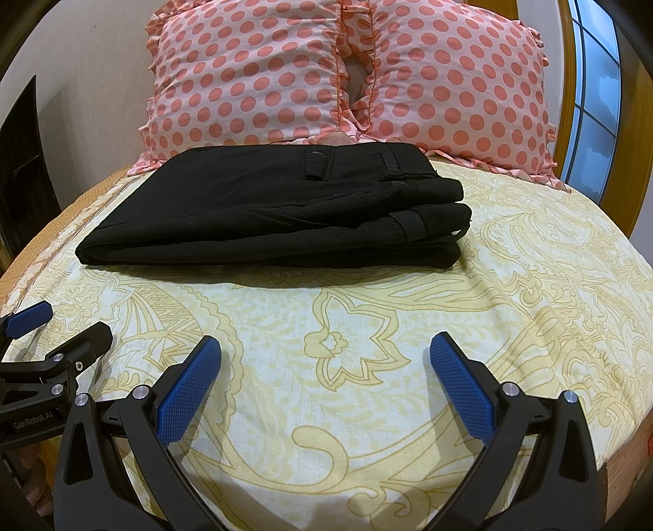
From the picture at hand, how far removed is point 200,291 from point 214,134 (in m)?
0.374

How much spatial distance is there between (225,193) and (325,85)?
31.3 cm

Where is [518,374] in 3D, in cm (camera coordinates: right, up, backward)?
(9.9, -5.6, -9.2)

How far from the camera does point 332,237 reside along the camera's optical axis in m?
0.138

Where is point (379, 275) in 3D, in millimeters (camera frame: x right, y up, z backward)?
(33, -6, -154)

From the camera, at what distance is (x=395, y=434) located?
8.2cm

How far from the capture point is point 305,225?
0.139 meters

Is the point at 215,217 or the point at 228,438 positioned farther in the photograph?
the point at 215,217

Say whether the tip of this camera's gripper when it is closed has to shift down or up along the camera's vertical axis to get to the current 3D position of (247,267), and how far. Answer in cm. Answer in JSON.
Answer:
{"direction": "up", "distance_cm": 3.5}

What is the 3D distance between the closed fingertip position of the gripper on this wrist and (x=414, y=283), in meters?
0.061

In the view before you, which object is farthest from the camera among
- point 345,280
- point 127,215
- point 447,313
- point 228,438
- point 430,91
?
point 430,91

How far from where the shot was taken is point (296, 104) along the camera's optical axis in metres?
0.363

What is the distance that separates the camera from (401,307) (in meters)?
0.133

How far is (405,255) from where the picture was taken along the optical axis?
154 millimetres

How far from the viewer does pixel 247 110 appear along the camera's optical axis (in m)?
0.362

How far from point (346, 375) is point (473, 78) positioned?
1.527 feet

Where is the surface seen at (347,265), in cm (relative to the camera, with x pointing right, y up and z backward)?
(1.4, 0.0, -15.7)

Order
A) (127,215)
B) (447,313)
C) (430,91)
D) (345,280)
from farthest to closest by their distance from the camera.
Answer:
1. (430,91)
2. (127,215)
3. (345,280)
4. (447,313)

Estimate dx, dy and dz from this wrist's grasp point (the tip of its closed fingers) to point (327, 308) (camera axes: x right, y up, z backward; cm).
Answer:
(0.0, 1.4, -0.6)

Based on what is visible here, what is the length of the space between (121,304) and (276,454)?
14.5 centimetres

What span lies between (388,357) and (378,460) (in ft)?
0.163

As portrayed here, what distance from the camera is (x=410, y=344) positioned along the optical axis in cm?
11.5

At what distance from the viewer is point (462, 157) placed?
370mm

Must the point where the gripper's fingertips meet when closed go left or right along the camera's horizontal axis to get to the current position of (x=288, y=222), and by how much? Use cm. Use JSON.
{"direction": "left", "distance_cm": 2.2}

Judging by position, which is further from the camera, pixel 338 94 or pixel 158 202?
pixel 338 94

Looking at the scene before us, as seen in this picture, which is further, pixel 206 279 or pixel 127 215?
pixel 127 215

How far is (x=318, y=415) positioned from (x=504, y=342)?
104mm
